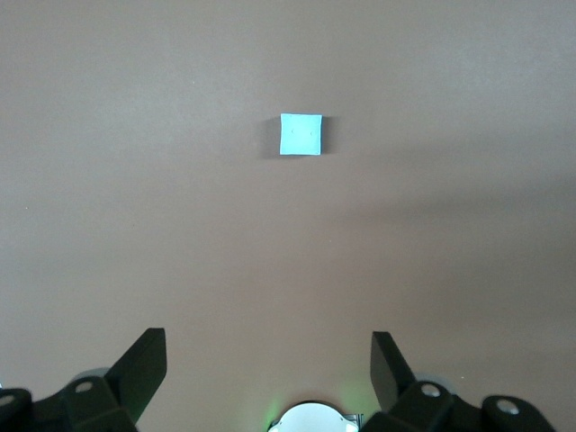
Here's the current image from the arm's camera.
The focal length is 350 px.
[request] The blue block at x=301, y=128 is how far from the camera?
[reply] 51.1 cm, roughly.
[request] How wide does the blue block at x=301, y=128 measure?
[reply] The blue block at x=301, y=128: about 5.8 cm.
